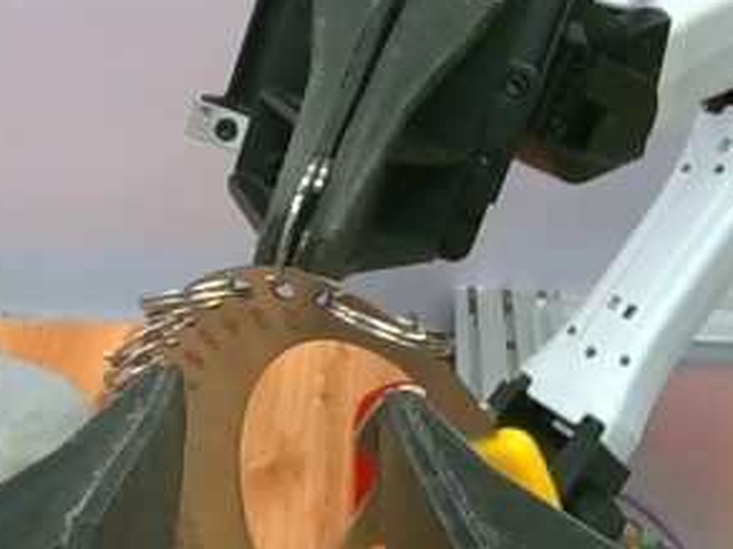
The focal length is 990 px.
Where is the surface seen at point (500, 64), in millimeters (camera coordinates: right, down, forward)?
(30, -48, 230)

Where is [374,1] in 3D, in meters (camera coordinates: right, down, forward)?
(0.001, -0.054, 0.197)

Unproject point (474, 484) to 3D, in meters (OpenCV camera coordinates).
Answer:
(0.011, 0.021, 0.101)

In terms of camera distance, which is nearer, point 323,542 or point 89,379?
point 323,542

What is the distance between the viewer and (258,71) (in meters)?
0.246

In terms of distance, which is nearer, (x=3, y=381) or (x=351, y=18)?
(x=351, y=18)

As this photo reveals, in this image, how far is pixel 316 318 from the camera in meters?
0.165

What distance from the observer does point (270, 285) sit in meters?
0.163

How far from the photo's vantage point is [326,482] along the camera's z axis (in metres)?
0.691

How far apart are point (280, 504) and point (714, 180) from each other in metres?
0.347

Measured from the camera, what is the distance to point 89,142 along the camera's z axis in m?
0.807

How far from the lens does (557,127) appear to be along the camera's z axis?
1.116 feet

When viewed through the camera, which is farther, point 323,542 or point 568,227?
point 568,227

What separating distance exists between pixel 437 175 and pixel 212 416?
90 millimetres

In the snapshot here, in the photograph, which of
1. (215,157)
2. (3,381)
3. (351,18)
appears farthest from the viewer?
(215,157)

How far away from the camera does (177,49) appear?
75.7 cm

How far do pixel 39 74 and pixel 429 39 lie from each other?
0.652 m

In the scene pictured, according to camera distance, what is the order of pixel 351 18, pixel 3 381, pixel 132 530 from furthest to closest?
pixel 3 381 > pixel 351 18 > pixel 132 530

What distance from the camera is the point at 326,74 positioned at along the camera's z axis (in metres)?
0.185

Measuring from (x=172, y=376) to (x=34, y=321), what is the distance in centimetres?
74.3

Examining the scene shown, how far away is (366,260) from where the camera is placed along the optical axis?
20.7cm

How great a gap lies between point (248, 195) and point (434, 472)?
0.133 metres

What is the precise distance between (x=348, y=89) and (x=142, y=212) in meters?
0.684
